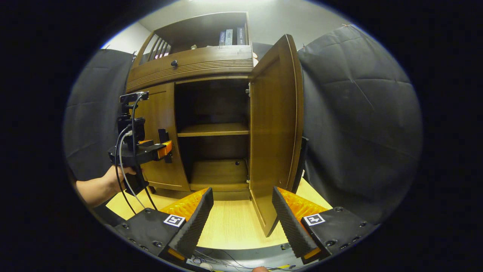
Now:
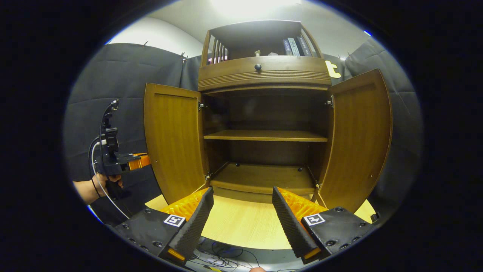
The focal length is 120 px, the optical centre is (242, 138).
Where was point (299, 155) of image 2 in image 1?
[235, 148]
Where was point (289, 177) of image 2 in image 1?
[224, 172]
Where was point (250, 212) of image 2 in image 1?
hidden
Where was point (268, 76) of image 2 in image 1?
[182, 71]
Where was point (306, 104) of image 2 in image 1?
[238, 95]
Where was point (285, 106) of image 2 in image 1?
[215, 99]
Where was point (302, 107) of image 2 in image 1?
[233, 99]
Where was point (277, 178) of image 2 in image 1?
[212, 173]
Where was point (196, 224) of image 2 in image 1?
on the gripper
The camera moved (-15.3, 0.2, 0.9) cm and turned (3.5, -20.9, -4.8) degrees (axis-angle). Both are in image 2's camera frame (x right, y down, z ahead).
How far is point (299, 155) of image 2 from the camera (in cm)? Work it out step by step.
In image 1: (235, 148)
Lens distortion: too large to triangulate
Depth ≈ 74.9 cm
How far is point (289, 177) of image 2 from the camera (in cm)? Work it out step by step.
In image 1: (224, 172)
Lens distortion: too large to triangulate
Depth ≈ 61.4 cm
